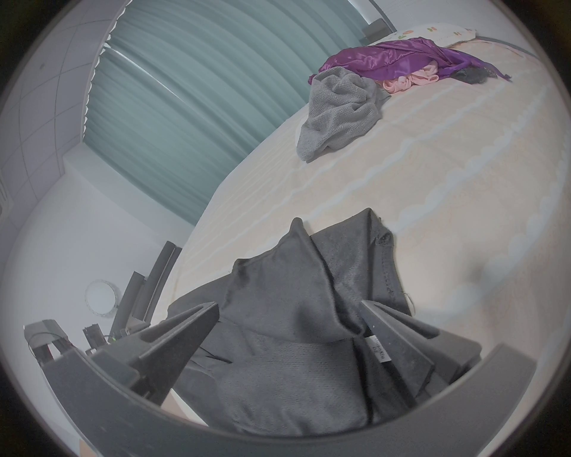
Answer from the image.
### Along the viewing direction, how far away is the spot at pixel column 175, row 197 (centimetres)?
196.8 centimetres

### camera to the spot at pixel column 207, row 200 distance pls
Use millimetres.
2000 millimetres

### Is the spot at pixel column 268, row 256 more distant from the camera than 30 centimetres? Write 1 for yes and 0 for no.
0

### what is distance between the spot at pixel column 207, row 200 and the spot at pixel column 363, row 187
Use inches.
86.9 inches

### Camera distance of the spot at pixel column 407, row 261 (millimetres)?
95 millimetres

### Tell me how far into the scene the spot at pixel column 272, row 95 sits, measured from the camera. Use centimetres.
108.2 centimetres

